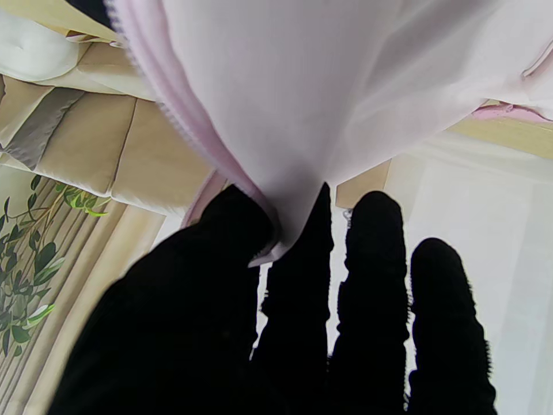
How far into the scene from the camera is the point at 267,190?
0.101 meters

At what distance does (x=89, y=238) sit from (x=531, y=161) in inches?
28.31

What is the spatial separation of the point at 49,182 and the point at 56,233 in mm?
122

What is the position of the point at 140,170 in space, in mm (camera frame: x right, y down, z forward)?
(-247, -67, 587)

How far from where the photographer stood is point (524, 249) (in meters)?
0.408

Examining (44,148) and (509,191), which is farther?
(44,148)

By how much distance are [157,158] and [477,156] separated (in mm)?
532

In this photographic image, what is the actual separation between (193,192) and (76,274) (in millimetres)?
242

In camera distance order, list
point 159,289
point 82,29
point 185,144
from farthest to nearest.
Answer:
point 82,29 > point 185,144 > point 159,289

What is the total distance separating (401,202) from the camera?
1.506 ft

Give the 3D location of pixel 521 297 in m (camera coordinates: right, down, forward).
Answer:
(0.323, 0.119, 0.394)

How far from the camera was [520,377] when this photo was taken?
0.373 metres

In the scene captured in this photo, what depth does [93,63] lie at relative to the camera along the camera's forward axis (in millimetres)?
755

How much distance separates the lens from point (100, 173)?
0.608 meters

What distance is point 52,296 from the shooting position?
21.40 inches

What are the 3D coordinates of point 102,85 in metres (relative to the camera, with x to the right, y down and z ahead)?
(-0.378, -0.265, 0.706)

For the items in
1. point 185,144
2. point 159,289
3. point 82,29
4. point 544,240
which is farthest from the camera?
point 82,29

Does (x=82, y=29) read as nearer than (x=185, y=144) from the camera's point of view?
No

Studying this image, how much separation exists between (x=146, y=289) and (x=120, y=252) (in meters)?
0.544

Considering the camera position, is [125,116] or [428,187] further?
[125,116]

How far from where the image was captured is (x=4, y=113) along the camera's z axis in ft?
2.734

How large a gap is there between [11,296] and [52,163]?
26.4 centimetres

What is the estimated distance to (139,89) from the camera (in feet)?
2.155
